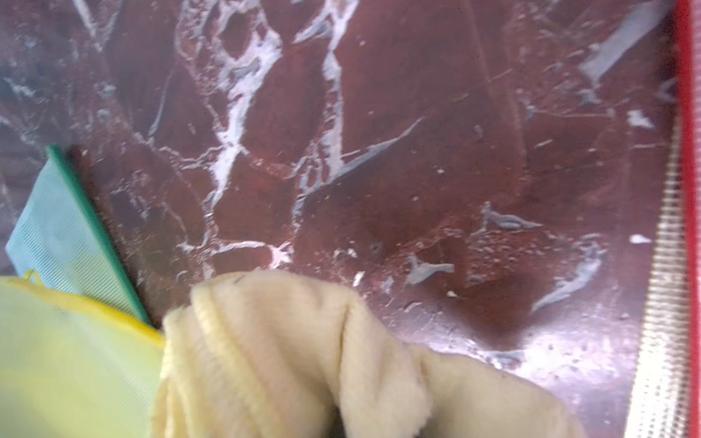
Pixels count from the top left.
Depth ordering question: the spot at (569, 214) in front of the spot at (213, 177) relative to the camera?
yep
Quick check: how far is the spot at (312, 164) from the spot at (566, 384)? Answer in metres.
0.159 m
Which one is farther, camera-wise: the spot at (312, 164) or the spot at (600, 41)?
the spot at (312, 164)
Camera distance of the spot at (73, 178)? Answer in metres.
0.318 m
Tell me the distance between the camera and the spot at (581, 312). Answer in metres.
0.125 m
i need the depth for the spot at (566, 384)
Answer in metres.
0.132 m
How far apart are the spot at (213, 177) and the spot at (73, 178) in real space, point to point? Answer in metres.
0.193 m
